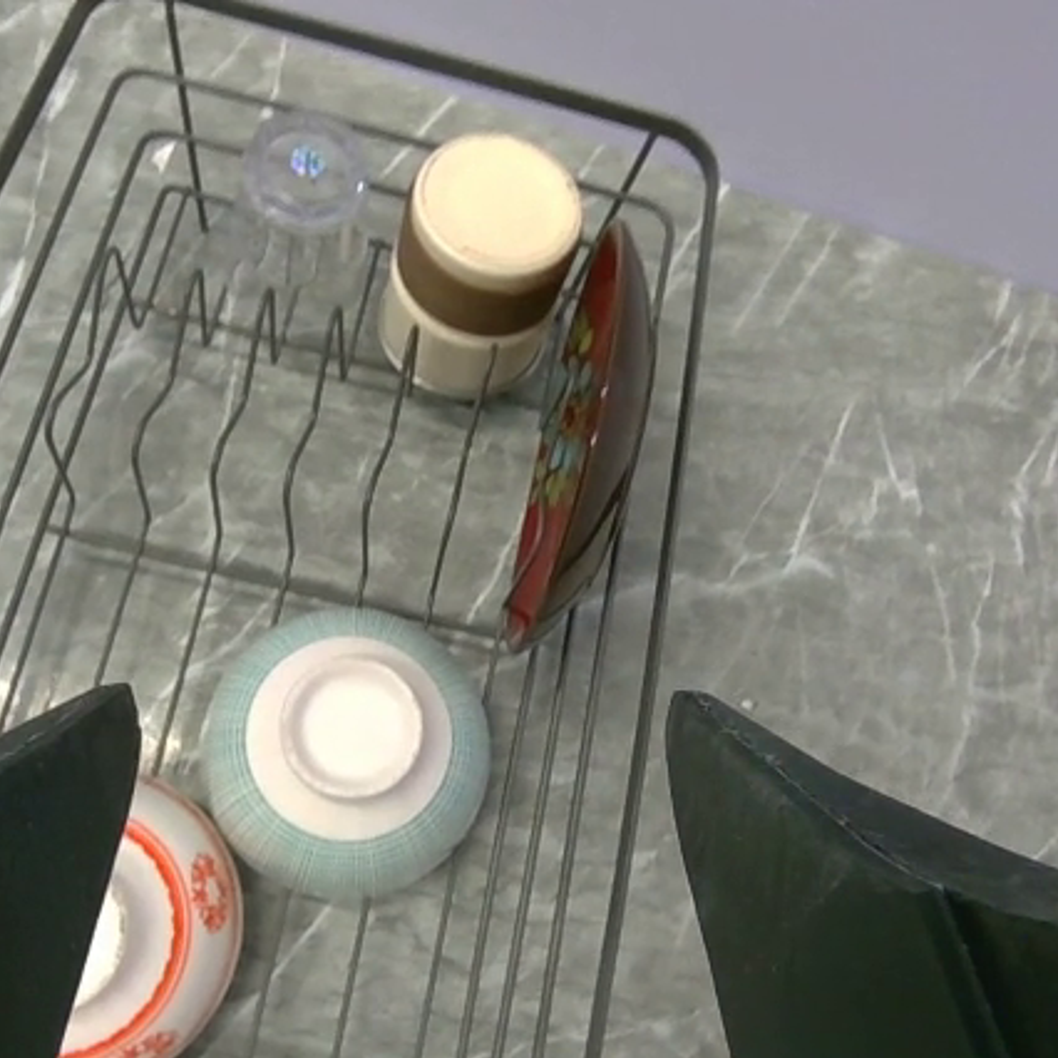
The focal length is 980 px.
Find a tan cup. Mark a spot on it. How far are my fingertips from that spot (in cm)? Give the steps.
Where the fingertips would meet: at (395, 712), depth ≈ 14.9 cm
Tan cup: at (492, 224), depth ≈ 35.8 cm
Forward = object depth - fingertip depth = 35.8 - 14.9 = 20.9 cm
Right of the fingertips ≈ 2.8 cm
Down from the fingertips ≈ -15.3 cm
Distance = sqrt(forward^2 + right^2 + down^2) = sqrt(20.9^2 + 2.8^2 + (-15.3)^2) = 26.1 cm
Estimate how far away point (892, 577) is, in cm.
46.1
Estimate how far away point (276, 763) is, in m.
0.332
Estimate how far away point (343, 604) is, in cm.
42.4
